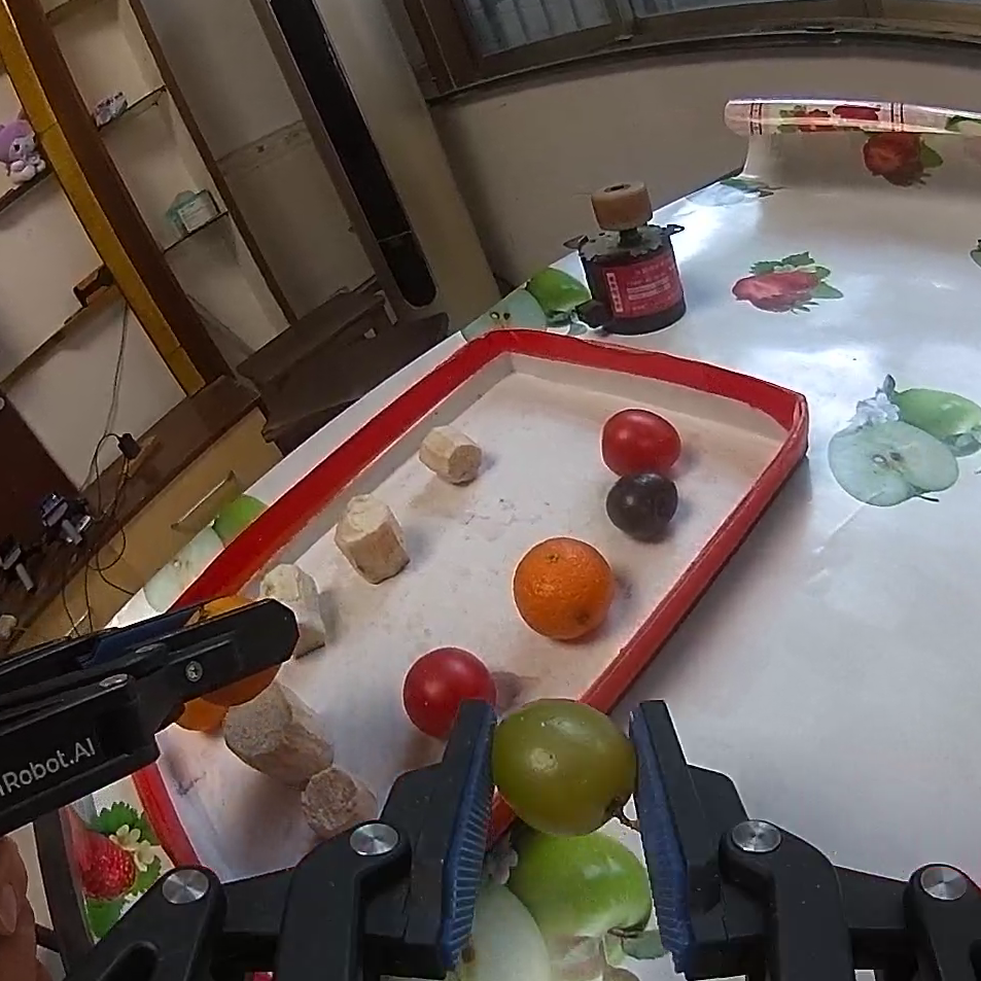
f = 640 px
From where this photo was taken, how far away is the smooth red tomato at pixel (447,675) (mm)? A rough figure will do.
About 206 mm
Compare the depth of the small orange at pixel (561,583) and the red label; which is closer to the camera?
The small orange
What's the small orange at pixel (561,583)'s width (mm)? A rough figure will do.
About 35 mm
